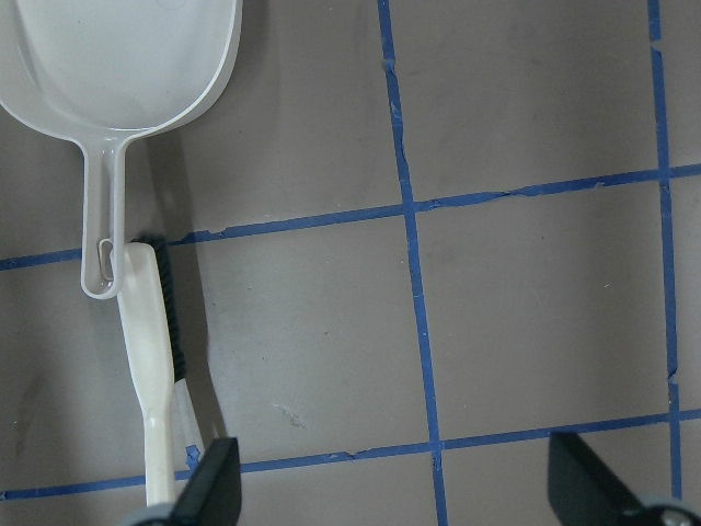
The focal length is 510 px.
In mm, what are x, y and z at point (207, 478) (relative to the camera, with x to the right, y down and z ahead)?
(-35, 52, 122)

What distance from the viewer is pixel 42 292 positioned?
49.7 centimetres

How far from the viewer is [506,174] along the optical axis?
0.471 meters

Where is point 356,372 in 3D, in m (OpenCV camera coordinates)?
(0.004, 0.107, 0.502)

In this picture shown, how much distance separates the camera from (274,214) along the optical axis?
48.1 cm

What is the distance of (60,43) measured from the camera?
46.3cm

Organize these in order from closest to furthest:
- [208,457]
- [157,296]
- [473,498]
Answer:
[208,457], [157,296], [473,498]

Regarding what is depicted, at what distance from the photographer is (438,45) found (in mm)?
456

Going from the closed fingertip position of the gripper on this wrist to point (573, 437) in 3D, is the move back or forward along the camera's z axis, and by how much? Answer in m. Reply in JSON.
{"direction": "back", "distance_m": 0.022}

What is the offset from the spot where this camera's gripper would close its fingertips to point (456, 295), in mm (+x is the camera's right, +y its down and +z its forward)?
(87, -27, 329)

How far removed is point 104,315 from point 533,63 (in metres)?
0.468

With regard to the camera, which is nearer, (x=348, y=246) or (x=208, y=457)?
(x=208, y=457)

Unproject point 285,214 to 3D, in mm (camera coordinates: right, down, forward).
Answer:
(-64, -46, 481)

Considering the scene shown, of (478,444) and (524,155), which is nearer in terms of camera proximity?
(524,155)

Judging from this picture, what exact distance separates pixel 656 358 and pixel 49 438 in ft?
2.009

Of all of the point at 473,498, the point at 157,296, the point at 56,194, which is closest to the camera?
the point at 157,296

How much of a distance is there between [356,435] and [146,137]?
1.156 feet

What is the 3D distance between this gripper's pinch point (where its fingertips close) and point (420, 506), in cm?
41.3

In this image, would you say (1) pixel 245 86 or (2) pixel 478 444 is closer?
(1) pixel 245 86

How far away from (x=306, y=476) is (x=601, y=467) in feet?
1.459

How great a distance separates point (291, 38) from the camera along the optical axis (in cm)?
45.8

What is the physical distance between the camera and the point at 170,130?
47.3 centimetres

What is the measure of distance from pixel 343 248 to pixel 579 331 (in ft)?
0.794

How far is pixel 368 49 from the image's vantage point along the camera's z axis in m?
0.458

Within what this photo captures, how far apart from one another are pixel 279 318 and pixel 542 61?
0.338 m

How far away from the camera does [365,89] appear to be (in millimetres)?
463

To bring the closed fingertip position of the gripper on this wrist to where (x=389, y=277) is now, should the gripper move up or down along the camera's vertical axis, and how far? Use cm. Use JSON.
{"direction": "up", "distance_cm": 4.4}
